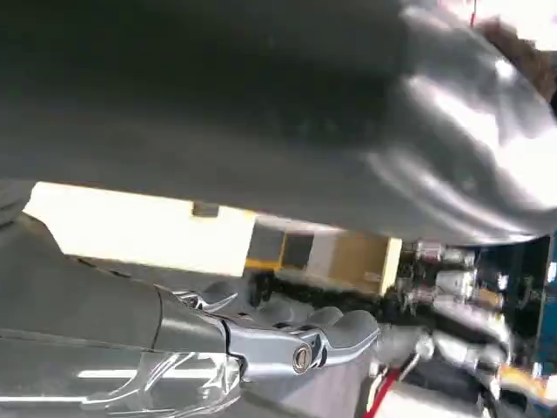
Compute the depth of pixel <323, 389> in camera coordinates. In m, please. Digits only.
4.17

Please report the distance between the lens and pixel <248, 289>. In m, please. Digits only.
2.61

how much further is pixel <419, 302> than pixel <410, 343> from the cam
In m, please. Digits only.
0.29

What depth would a depth sensor at the camera report for pixel <421, 335> in m? Digits only.
1.72

